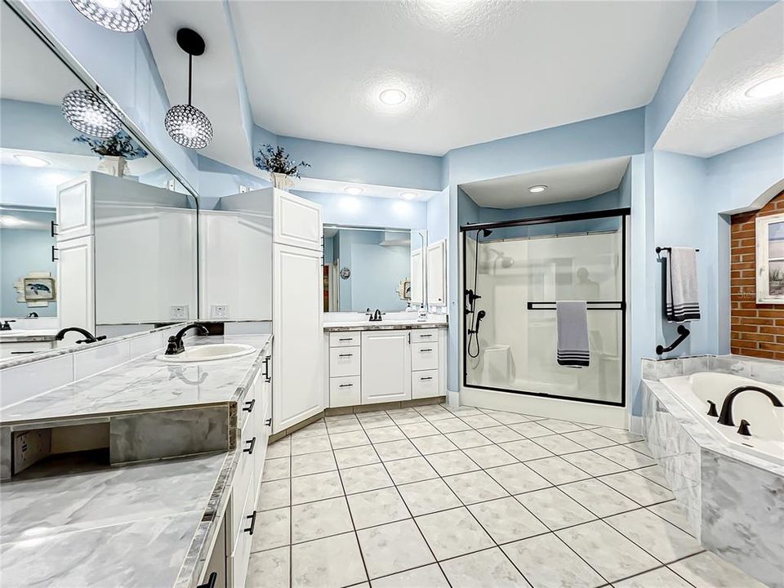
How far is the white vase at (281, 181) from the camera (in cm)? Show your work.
Edge pixels: (270, 178), (295, 184)
True size ≈ 21.3 cm
Apparent size = √((295 − 270)² + (184 − 178)²) = 26 px
Focal length ≈ 340 px
Depth = focal length × true size / apparent size = 340 × 21.3 / 26 = 278.5 cm
